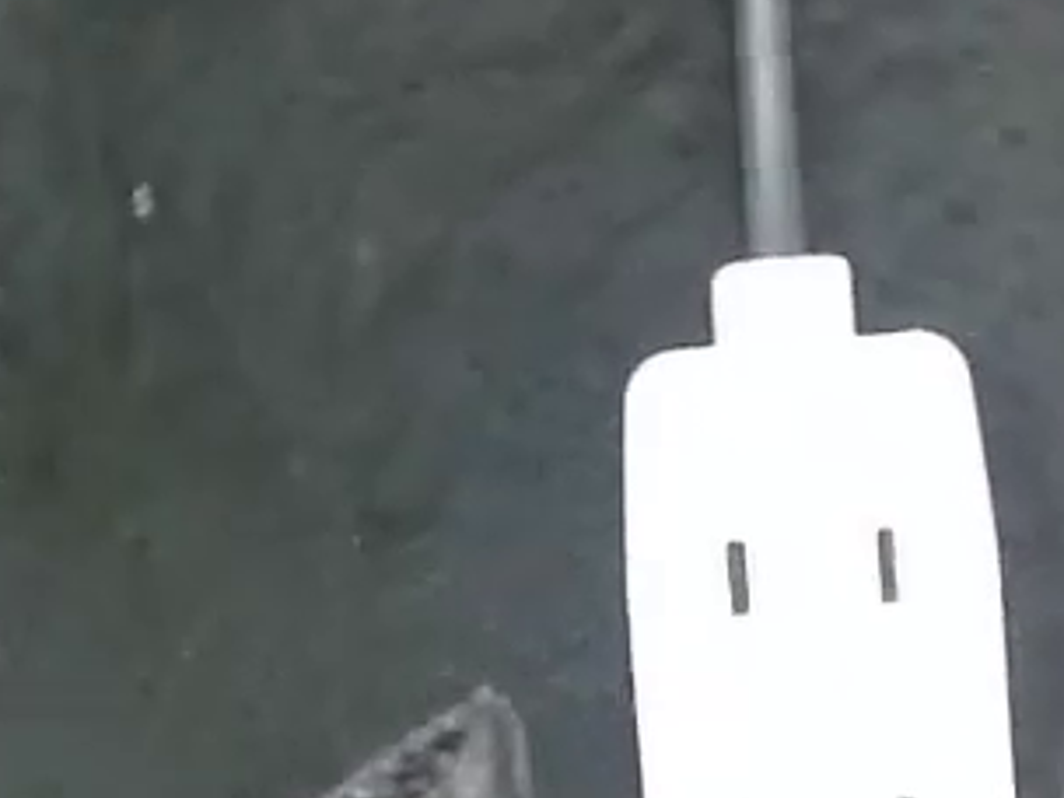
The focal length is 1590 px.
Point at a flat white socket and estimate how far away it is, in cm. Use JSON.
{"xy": [820, 635], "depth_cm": 12.8}
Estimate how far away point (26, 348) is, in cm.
14.3
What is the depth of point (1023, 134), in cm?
14.0
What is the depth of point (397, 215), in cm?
14.1
